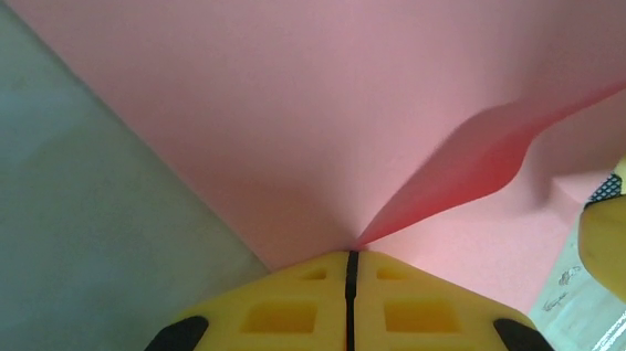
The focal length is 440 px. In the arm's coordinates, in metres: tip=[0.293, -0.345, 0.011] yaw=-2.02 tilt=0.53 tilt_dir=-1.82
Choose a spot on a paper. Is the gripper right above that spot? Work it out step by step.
Paper: at (333, 11)
Spot straight below the gripper: (350, 272)
Offset right in the image ≈ -0.006 m
Offset up in the image ≈ 0.056 m
Image right, in the arm's axes = (cos(yaw), sin(yaw)) = (cos(-2.02), sin(-2.02)) = (-0.434, -0.901)
Image up, in the arm's axes = (-sin(yaw), cos(yaw)) = (0.901, -0.434)
Move = offset right · image right + offset up · image up = -0.006 · (-0.434, -0.901) + 0.056 · (0.901, -0.434) = (0.053, -0.019) m
Goal = tip + move = (0.293, -0.345) + (0.053, -0.019) = (0.346, -0.364) m
Distance to move = √(0.053² + (-0.019)²) = 0.056 m
Lined up (within 0.02 m)? 0.056 ≥ 0.02, so no
